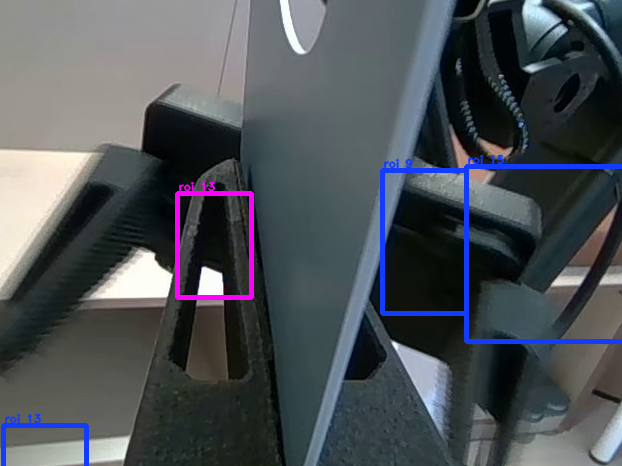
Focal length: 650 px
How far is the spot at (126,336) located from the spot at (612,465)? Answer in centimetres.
~101.2 centimeters
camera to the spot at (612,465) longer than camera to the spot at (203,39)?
yes
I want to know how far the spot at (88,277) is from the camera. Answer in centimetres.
~17.0 centimeters
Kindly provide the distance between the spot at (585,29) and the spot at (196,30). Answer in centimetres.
~94.6 centimeters
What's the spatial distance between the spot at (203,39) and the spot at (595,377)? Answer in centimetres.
~102.8 centimeters
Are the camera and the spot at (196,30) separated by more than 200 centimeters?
no
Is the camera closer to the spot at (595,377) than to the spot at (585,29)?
no
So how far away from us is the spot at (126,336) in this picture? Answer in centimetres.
~128.1 centimeters
